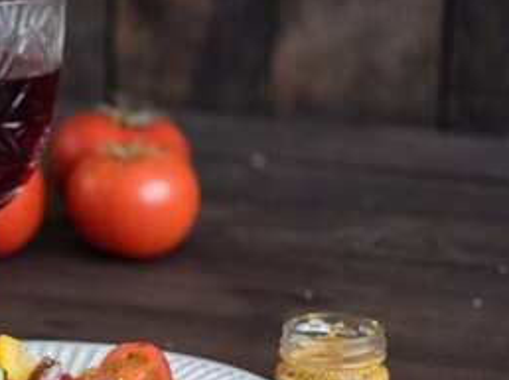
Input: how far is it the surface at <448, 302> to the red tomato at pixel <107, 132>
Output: Measured in 3D, the distance from the surface at <448, 302> to the red tomato at pixel <107, 132> is 0.26 m.
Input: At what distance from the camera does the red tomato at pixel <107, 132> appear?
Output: As far as I can tell, the red tomato at pixel <107, 132> is 1.64 m from the camera.
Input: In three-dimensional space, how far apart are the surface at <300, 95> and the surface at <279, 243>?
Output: Straight-line distance, the surface at <300, 95> to the surface at <279, 243>: 0.57 m.
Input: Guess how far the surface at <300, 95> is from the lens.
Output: In camera coordinates, the surface at <300, 95> has a depth of 2.12 m.
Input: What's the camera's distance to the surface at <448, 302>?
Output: Relative to the camera, the surface at <448, 302> sits at a depth of 1.46 m.
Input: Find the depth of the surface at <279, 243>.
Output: The depth of the surface at <279, 243> is 1.57 m.
